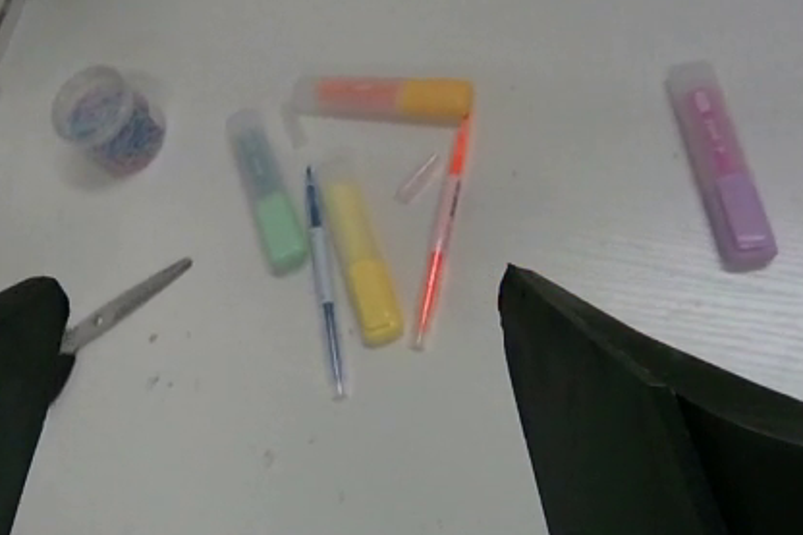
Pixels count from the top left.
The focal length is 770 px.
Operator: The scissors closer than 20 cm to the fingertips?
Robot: no
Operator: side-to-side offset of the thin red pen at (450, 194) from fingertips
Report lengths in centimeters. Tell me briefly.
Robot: Should be 9.0 cm right.
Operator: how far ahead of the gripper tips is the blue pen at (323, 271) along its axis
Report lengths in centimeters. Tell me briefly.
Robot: 17.2 cm.
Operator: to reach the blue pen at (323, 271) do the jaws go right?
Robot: yes
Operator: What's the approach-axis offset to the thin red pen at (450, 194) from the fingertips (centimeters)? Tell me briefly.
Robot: 20.3 cm in the pointing direction.
